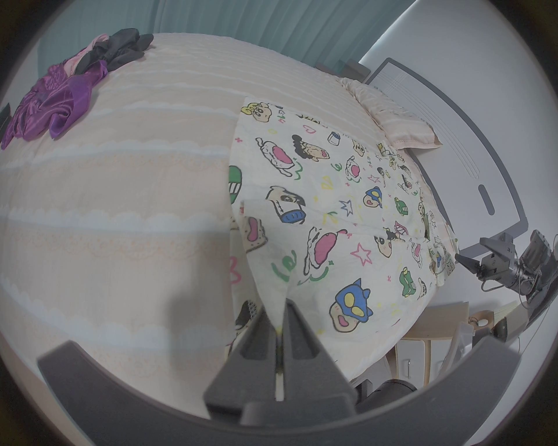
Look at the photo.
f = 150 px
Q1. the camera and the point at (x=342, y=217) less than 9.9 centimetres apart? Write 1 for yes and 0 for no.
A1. 0

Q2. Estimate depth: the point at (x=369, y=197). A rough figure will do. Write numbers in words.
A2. twenty-one centimetres

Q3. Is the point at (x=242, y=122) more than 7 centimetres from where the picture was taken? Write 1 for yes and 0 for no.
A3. 1

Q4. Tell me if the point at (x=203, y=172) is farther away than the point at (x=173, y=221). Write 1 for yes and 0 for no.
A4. 1

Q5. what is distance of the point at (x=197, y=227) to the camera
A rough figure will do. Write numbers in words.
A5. ten centimetres

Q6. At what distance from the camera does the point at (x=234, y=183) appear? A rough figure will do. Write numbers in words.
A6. thirteen centimetres

